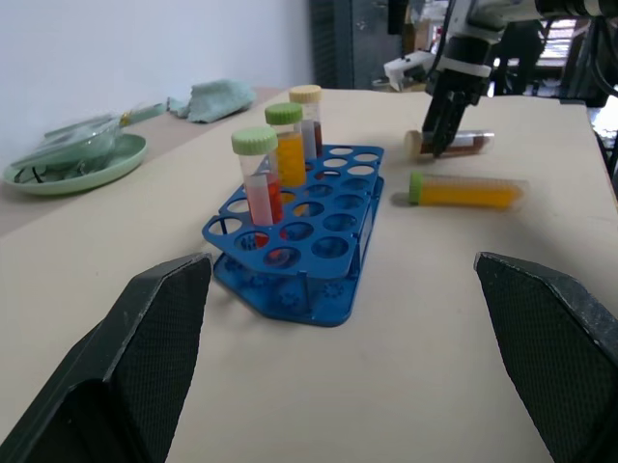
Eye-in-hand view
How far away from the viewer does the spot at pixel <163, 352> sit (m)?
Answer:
0.072 m
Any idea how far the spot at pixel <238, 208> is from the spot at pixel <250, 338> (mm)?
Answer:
166 mm
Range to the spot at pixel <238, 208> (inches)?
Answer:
15.5 in
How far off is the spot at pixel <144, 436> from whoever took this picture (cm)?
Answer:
6.4 cm
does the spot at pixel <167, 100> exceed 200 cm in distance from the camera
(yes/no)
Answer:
No
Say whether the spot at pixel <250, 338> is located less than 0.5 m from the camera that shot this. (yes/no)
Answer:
Yes
